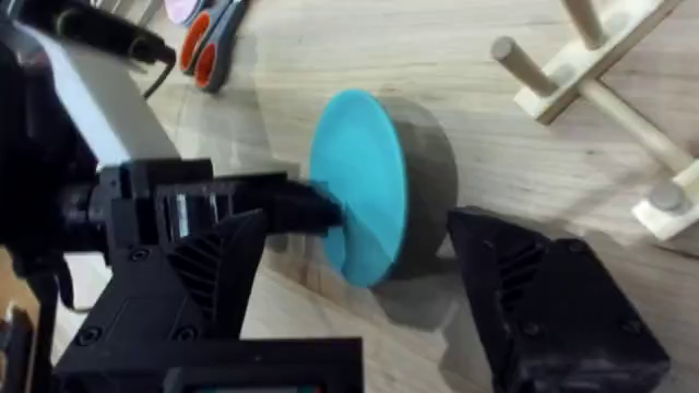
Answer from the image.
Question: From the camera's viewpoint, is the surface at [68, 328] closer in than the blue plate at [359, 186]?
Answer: No

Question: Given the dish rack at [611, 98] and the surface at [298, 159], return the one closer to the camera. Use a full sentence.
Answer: Out of the dish rack at [611, 98] and the surface at [298, 159], closest to the camera is the dish rack at [611, 98].

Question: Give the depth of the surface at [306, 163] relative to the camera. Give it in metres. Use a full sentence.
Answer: The surface at [306, 163] is at a depth of 0.299 metres.

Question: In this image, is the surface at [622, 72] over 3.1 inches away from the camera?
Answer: Yes

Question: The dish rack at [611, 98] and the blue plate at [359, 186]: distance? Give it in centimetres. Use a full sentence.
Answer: As the crow flies, the dish rack at [611, 98] to the blue plate at [359, 186] is 13.0 centimetres.

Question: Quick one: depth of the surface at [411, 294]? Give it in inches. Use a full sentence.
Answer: In this image, the depth of the surface at [411, 294] is roughly 9.2 inches.

